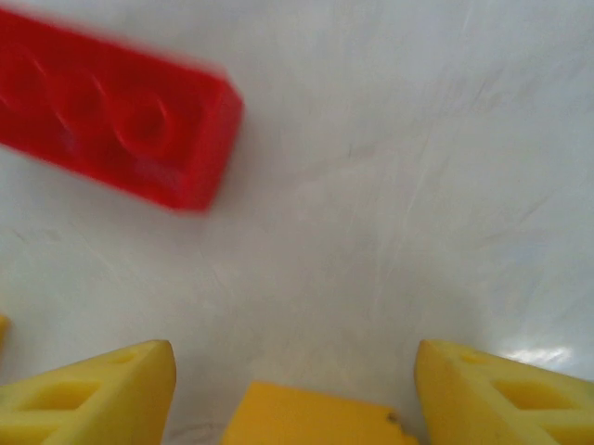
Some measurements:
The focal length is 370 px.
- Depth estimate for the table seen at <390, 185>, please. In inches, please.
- About 3.8 in.
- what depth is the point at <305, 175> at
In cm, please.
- About 9.9 cm.
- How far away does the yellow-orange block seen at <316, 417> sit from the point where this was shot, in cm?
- About 8.7 cm.
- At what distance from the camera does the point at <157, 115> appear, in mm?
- About 85 mm.
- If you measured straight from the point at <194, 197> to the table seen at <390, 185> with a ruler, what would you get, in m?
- About 0.050 m.
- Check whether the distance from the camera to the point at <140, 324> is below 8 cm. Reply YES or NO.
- NO.
